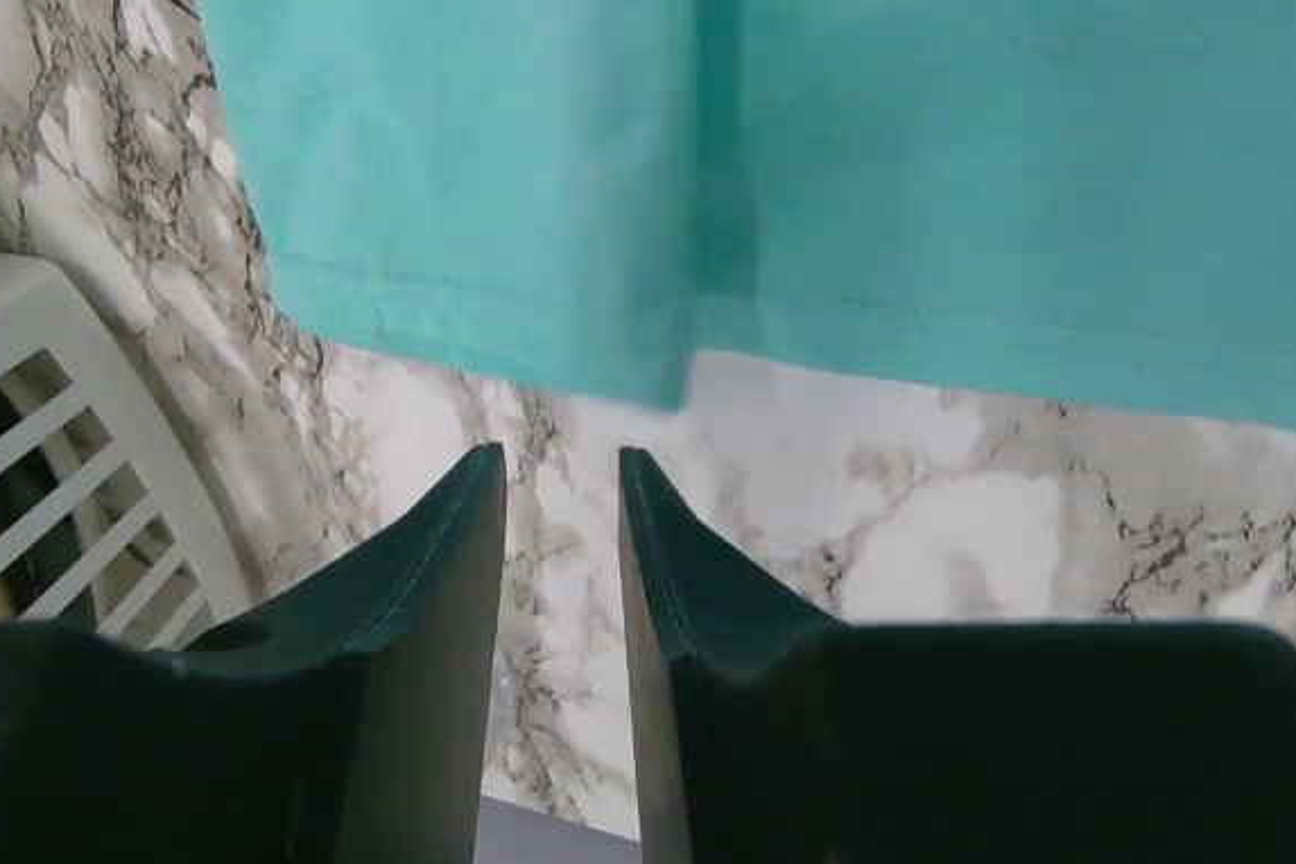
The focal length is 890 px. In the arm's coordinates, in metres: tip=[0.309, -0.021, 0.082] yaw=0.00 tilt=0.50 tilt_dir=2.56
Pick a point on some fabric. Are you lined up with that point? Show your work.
Fabric: pixel (908, 89)
Spot straight below the gripper: (681, 294)
Offset right in the image: about 0.038 m
Offset up in the image: about 0.049 m
Image right, in the arm's axes = (cos(yaw), sin(yaw)) = (cos(0.00), sin(0.00)) = (1.000, 0.000)
Image up, in the arm's axes = (-sin(yaw), cos(yaw)) = (0.000, 1.000)
Move = offset right * image right + offset up * image up = 0.038 * (1.000, 0.000) + 0.049 * (0.000, 1.000) = (0.038, 0.049) m
Target = tip + move = (0.309, -0.021) + (0.038, 0.049) = (0.347, 0.028) m
Distance to move = sqrt(0.038^2 + 0.049^2) = 0.062 m
Lined up (within 0.02 m)? 0.062 >= 0.02, so no
